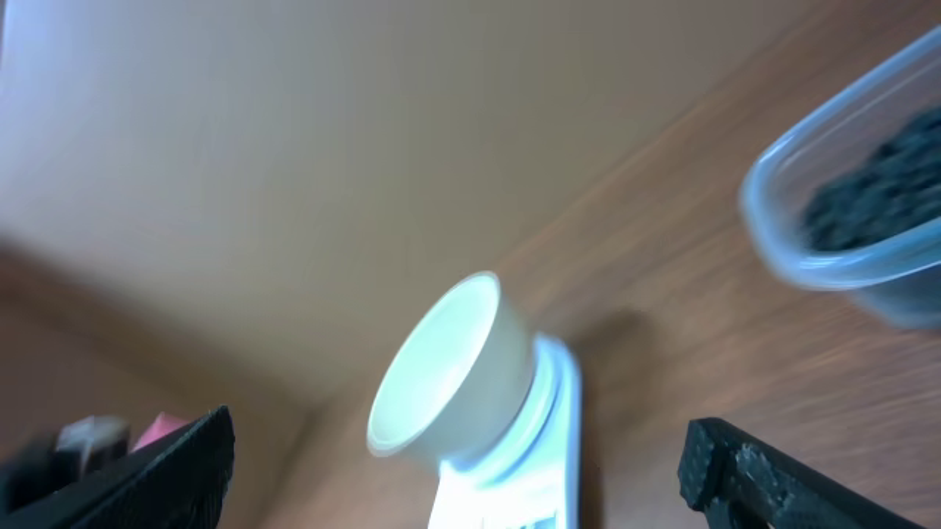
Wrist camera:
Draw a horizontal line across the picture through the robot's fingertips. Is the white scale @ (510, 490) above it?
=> no
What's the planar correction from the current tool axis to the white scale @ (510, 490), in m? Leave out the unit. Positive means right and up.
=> 0.031, -0.217
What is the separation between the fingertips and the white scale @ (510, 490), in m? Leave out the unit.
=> 0.277
